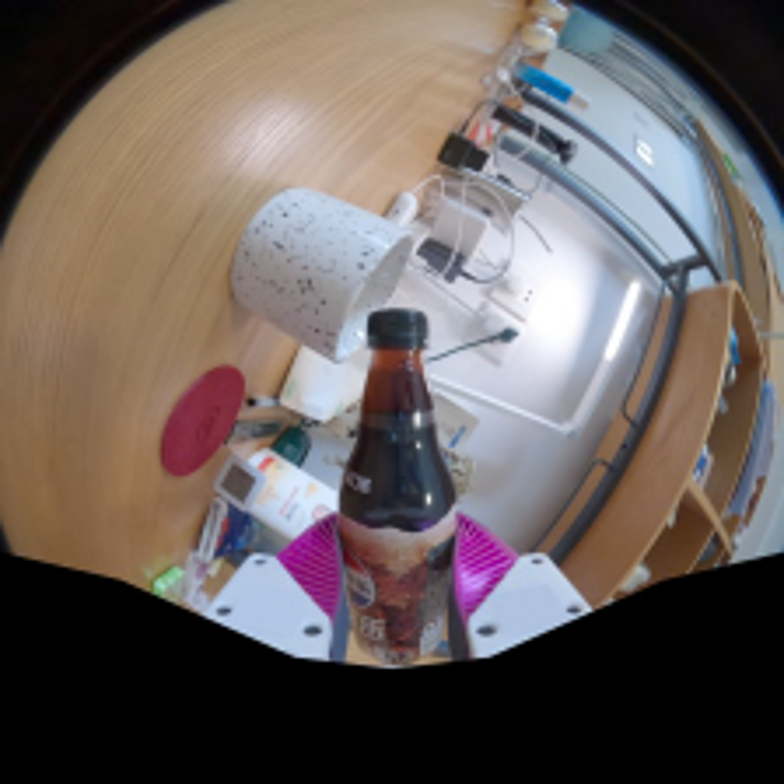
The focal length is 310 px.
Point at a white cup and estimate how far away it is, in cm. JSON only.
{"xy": [313, 264], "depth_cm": 11.5}
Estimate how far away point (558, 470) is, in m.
0.54
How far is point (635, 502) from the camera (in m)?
0.34
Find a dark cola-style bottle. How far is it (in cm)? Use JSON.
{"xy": [397, 523], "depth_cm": 9.8}
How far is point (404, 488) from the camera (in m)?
0.10
